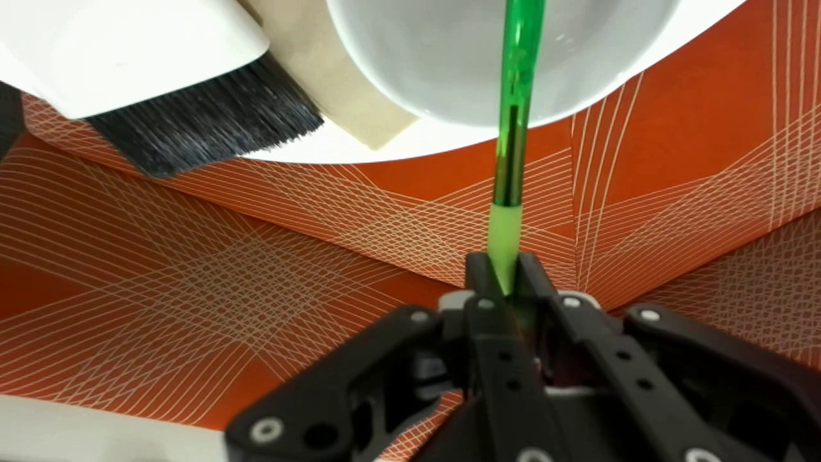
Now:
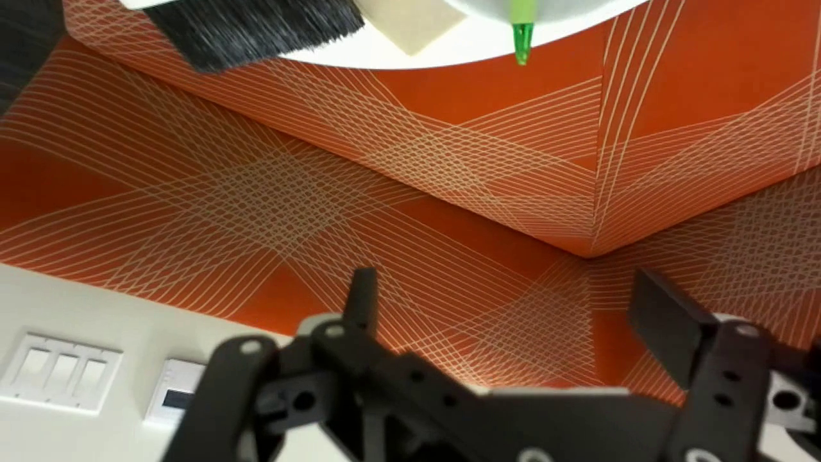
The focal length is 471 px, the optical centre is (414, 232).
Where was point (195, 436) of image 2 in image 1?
on the gripper
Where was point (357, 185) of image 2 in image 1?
[333, 266]
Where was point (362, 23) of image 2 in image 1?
[320, 121]
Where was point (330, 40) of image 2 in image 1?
[287, 139]
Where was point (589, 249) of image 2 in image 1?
hidden
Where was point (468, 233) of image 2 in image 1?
hidden
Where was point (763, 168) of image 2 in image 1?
[739, 226]
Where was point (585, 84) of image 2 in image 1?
[555, 156]
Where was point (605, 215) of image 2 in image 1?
[589, 280]
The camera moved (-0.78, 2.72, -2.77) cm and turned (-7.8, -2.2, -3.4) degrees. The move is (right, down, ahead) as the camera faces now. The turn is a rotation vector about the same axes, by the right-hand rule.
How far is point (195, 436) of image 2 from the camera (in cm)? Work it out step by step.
Same point in image 1: it moves with the camera, so can't triangulate
Estimated depth ~ 8.3 cm
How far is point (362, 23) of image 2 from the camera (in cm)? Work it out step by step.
Same point in image 1: (320, 121)
Lens distortion: small
With the camera's turn undone = (320, 121) rotated by (7.8, 2.2, 3.4) degrees = (344, 47)
Shift in y = 47 - 23 = 24 px
Pixels from centre = 47 - 232 = -185 px
Depth = (focal length * move down - pixels from centre * move ahead) / shift = (471 * 2.72 - (-185) * (-2.77)) / 24 = (1281.12 - 512.45) / 24 = 768.67 / 24 = 32.0 cm
